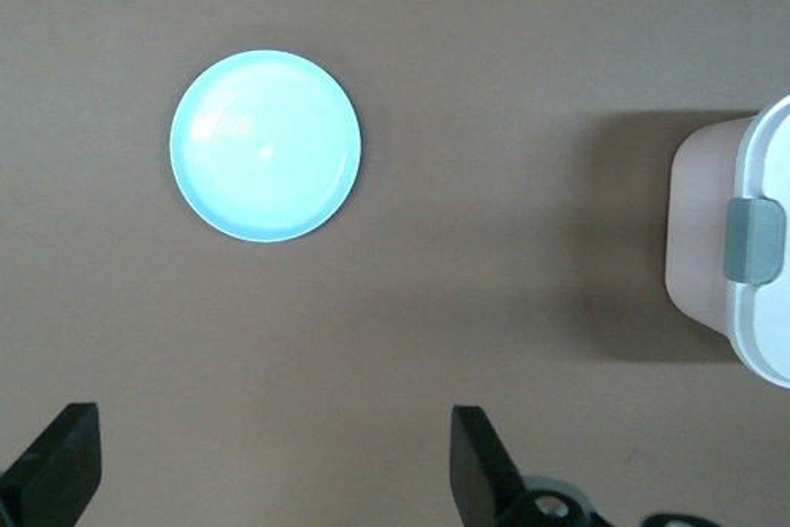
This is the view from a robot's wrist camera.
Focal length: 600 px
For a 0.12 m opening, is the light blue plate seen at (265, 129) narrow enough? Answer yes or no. No
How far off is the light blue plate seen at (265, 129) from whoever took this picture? Somewhere near 58.9 cm.
